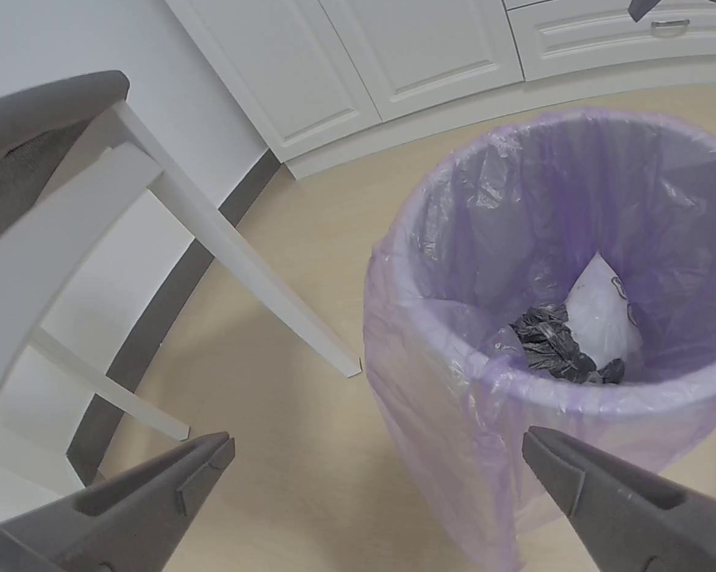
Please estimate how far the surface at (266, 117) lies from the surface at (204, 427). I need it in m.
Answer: Around 0.879m, point to point.
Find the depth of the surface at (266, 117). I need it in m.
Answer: That's 0.905m.
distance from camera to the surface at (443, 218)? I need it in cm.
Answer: It's roughly 22.3cm from the lens.
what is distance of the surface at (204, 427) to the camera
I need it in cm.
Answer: The camera is 51.8cm from the surface at (204, 427).
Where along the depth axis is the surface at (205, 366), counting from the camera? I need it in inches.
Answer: The surface at (205, 366) sits about 25.0in away.
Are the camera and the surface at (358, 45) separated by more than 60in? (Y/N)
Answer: N.
